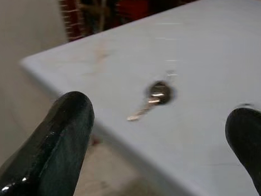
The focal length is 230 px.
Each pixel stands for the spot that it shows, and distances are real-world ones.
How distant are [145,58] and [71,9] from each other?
57.8 centimetres

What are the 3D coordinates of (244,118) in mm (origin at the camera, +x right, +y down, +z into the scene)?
(47, 8, 91)

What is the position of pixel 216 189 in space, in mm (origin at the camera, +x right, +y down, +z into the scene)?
(75, 80, 195)

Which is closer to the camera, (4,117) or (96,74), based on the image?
(96,74)

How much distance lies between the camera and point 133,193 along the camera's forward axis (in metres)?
0.96

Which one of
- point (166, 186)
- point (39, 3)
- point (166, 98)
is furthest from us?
point (39, 3)

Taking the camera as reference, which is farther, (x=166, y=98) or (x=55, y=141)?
(x=166, y=98)

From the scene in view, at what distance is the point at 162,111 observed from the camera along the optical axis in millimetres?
290

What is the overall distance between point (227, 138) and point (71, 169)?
71mm

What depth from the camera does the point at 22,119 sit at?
3.027 feet

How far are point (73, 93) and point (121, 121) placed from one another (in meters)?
0.18

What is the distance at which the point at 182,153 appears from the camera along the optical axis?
0.23 m

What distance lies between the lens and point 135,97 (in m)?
0.32

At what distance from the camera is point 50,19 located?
87.1cm

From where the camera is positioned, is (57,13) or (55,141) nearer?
(55,141)

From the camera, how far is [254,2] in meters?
0.84

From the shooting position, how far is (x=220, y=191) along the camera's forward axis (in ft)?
0.63

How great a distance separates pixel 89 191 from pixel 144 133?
0.83 metres

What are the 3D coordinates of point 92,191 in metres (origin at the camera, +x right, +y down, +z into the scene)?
(-0.162, 0.397, 0.981)

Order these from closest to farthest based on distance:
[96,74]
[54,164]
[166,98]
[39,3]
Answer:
[54,164] → [166,98] → [96,74] → [39,3]

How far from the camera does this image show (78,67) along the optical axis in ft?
1.34

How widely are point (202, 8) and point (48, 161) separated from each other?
858 millimetres
